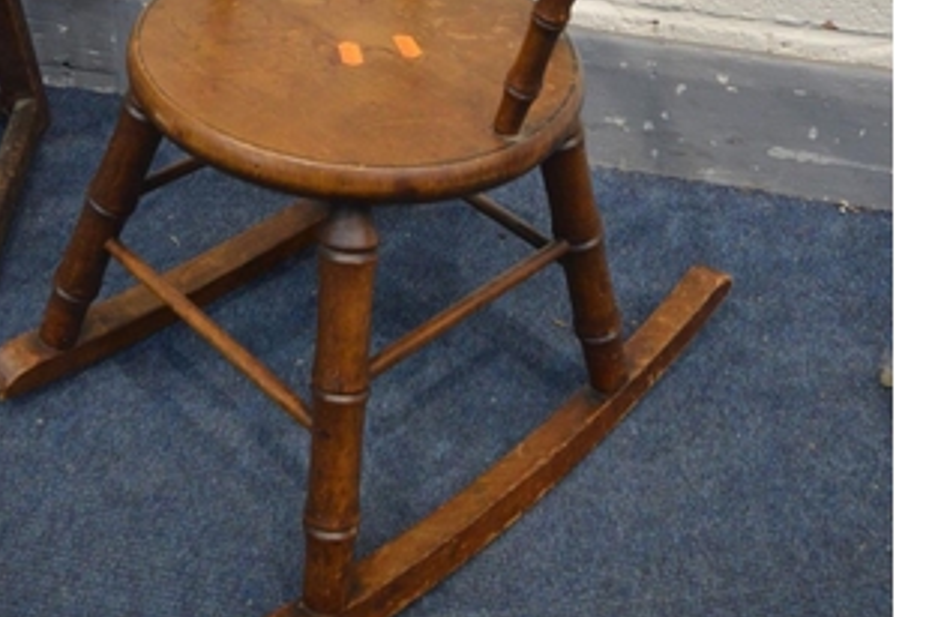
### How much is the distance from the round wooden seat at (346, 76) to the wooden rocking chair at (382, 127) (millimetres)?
60

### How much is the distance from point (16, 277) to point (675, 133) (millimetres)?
548

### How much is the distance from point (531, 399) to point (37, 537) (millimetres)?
351

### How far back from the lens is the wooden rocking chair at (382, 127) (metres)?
1.079

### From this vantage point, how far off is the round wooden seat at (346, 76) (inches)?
44.4

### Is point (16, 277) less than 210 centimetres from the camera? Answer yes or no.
yes

